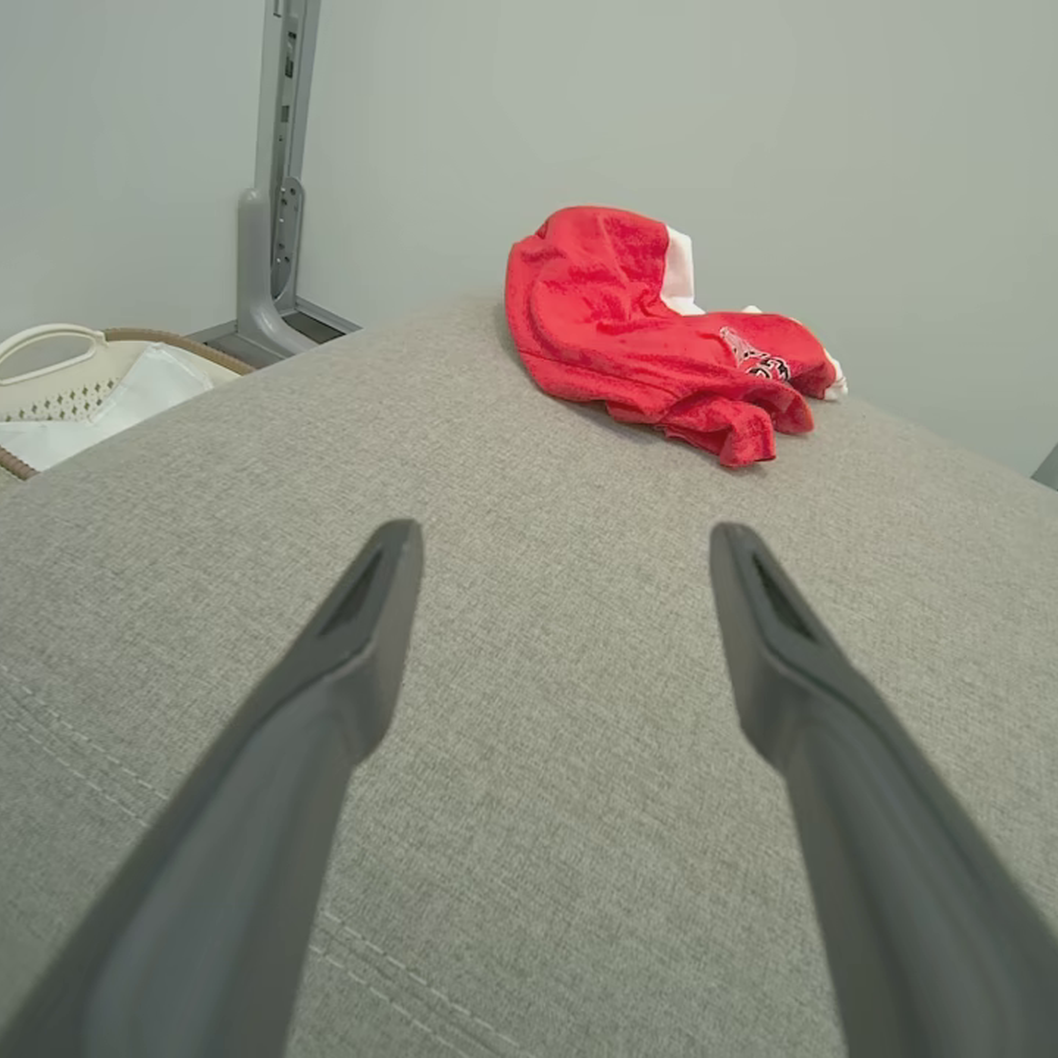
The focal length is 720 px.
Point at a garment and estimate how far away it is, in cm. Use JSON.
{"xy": [654, 347], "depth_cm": 36.1}
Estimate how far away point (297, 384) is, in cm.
34.3
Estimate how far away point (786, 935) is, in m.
0.194
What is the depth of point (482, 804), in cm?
20.3
